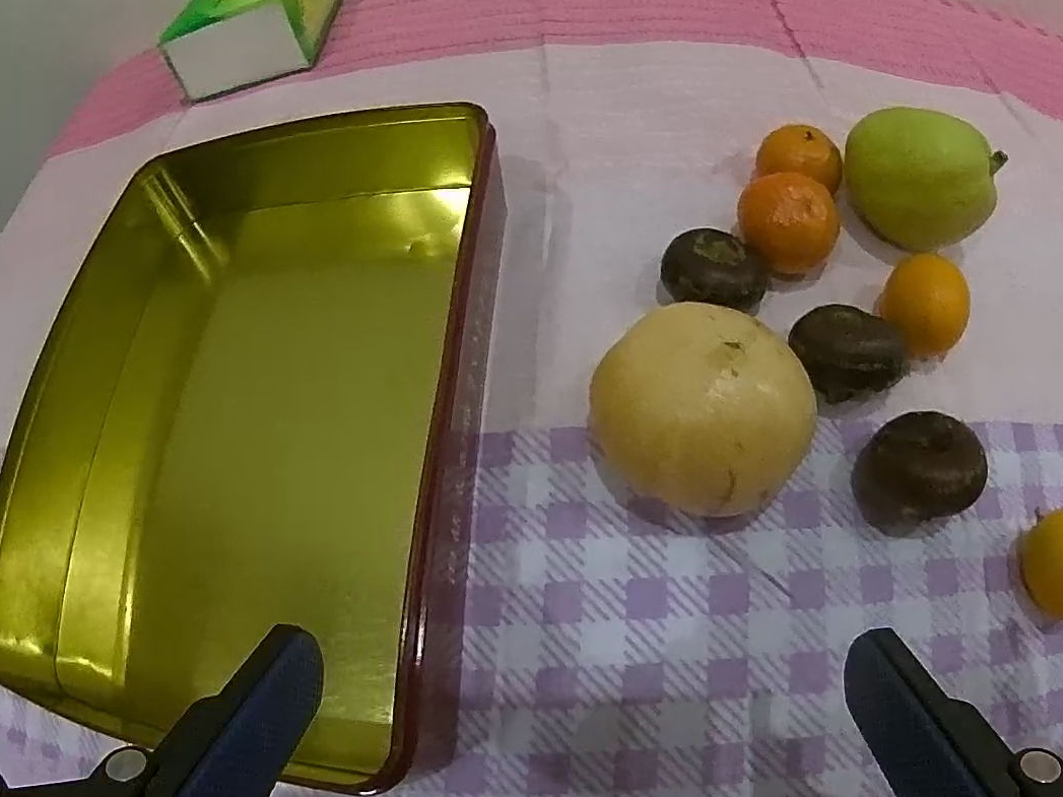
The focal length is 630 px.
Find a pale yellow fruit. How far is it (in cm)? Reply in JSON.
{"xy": [701, 400], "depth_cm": 15.9}
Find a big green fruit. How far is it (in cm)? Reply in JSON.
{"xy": [921, 185], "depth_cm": 19.4}
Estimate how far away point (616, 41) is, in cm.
30.5
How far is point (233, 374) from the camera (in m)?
0.221
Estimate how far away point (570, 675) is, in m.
0.175
